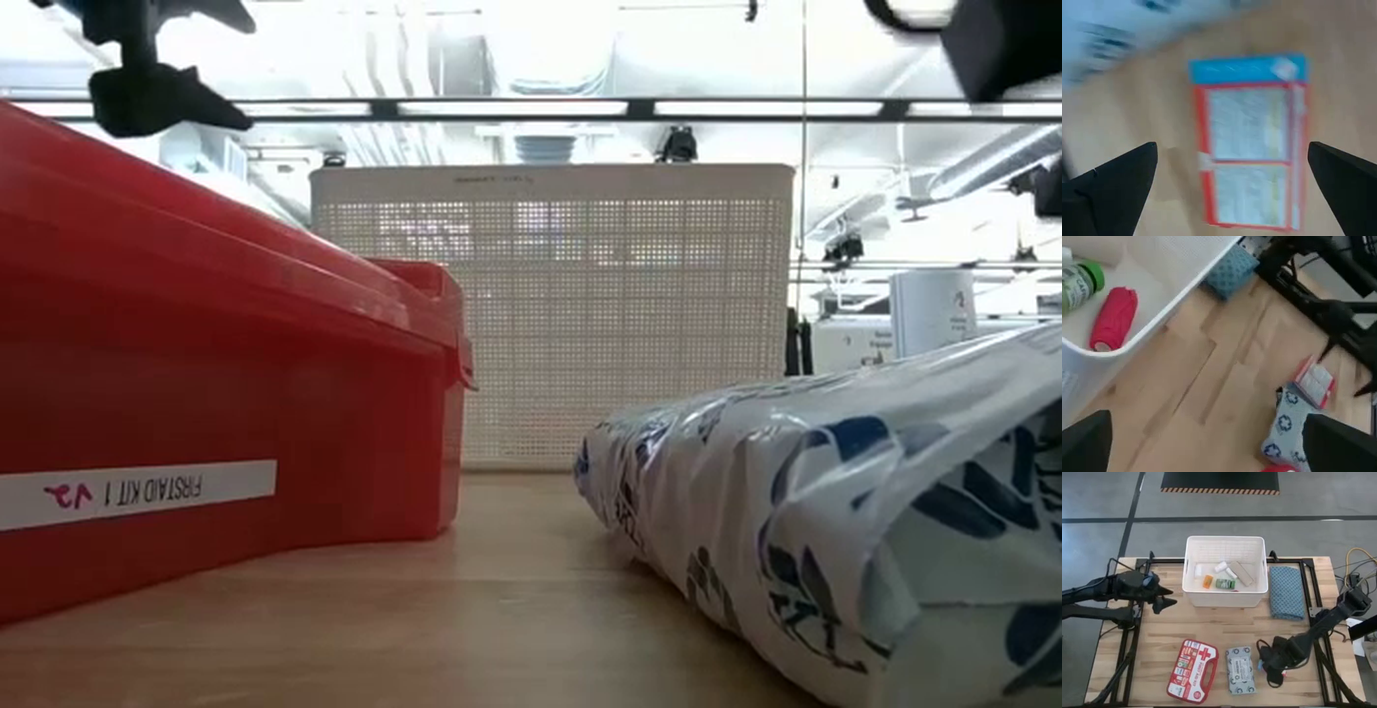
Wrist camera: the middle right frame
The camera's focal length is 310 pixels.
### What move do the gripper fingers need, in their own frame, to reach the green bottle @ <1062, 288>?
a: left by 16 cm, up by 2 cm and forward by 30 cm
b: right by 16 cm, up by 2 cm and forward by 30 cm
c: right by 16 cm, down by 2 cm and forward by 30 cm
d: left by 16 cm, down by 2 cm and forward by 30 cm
a: left by 16 cm, up by 2 cm and forward by 30 cm

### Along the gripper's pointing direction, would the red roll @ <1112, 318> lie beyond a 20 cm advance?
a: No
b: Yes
b: Yes

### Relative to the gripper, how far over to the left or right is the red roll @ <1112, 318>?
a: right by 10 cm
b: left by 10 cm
b: left by 10 cm

